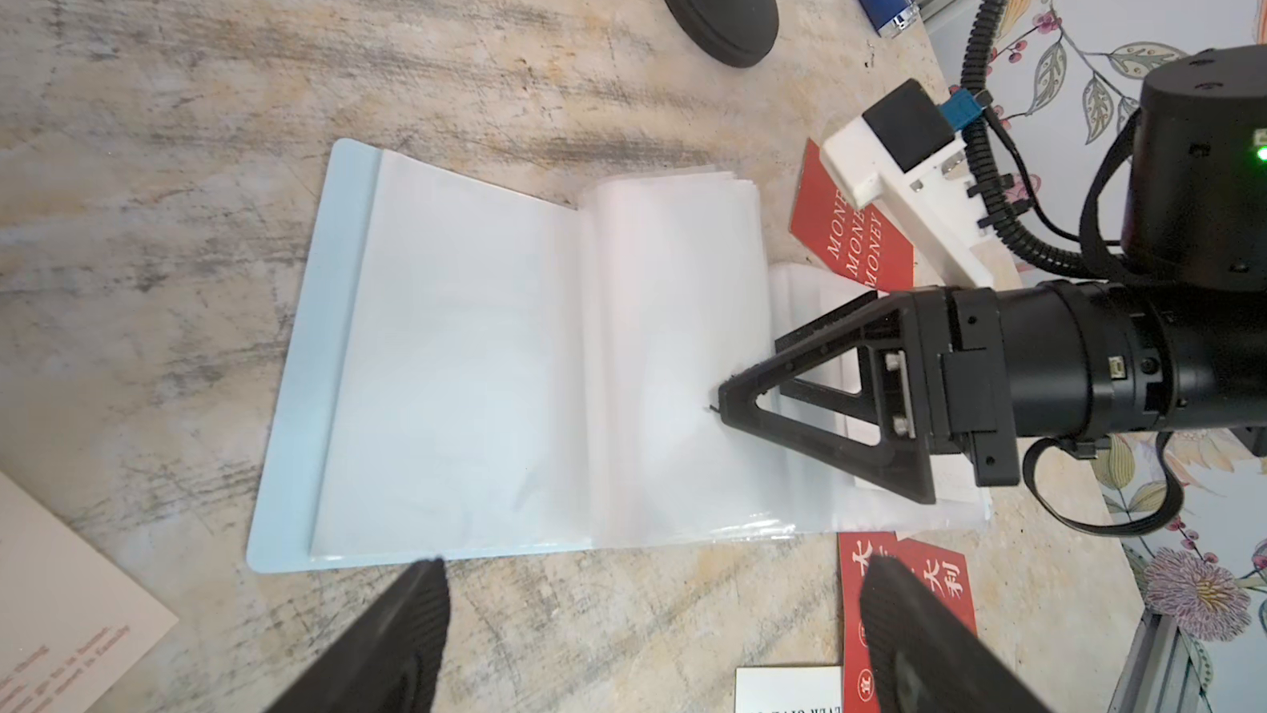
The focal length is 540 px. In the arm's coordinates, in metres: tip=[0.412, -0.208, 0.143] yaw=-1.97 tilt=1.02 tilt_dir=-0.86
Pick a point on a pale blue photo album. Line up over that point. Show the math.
Pale blue photo album: pixel (287, 485)
Where the gripper would land: (444, 562)
Offset right in the image ≈ -0.052 m
Offset up in the image ≈ 0.023 m
Image right, in the arm's axes = (cos(yaw), sin(yaw)) = (cos(-1.97), sin(-1.97)) = (-0.389, -0.921)
Image up, in the arm's axes = (-sin(yaw), cos(yaw)) = (0.921, -0.389)
Move = offset right · image right + offset up · image up = -0.052 · (-0.389, -0.921) + 0.023 · (0.921, -0.389) = (0.041, 0.039) m
New position = tip + move = (0.412, -0.208) + (0.041, 0.039) = (0.453, -0.169) m
Length of the move = √(0.041² + 0.039²) = 0.057 m
Lined up before moving (within 0.02 m)? 0.057 ≥ 0.02, so no
